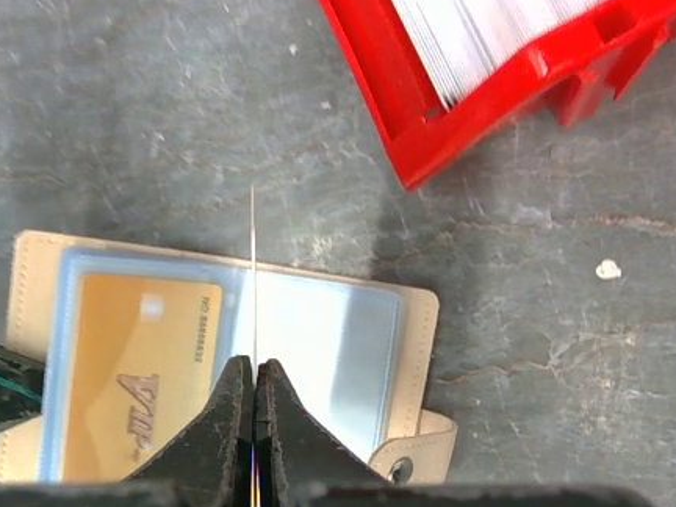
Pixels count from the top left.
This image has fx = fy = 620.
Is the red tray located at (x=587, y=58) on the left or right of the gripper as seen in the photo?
right
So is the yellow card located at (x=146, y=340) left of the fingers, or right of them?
left
